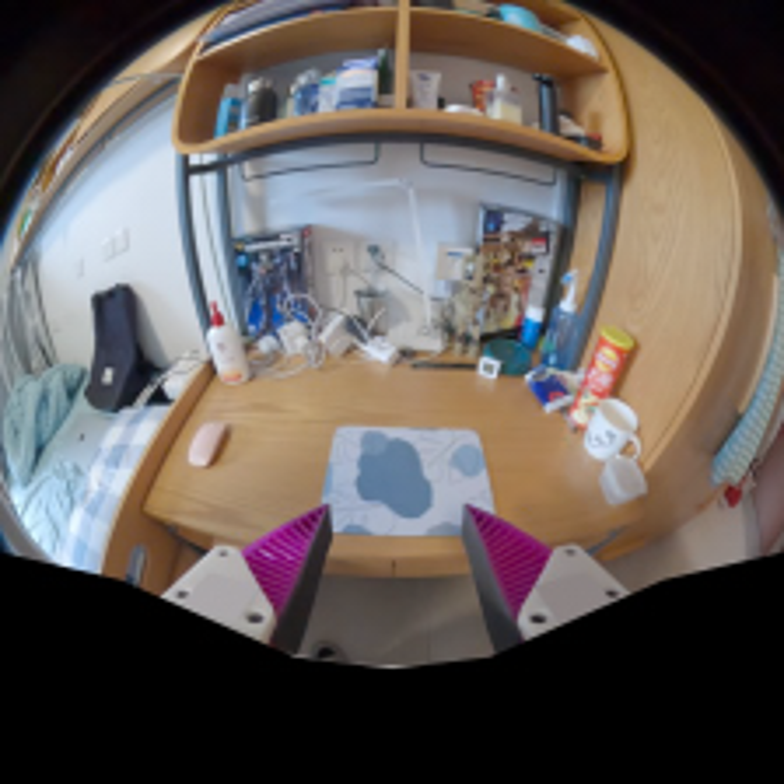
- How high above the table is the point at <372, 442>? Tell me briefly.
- The point at <372, 442> is 0.000 metres above the table.
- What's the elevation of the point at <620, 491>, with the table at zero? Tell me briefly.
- The point at <620, 491> is 0.044 metres above the table.
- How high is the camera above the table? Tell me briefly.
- The camera is 0.417 metres above the table.
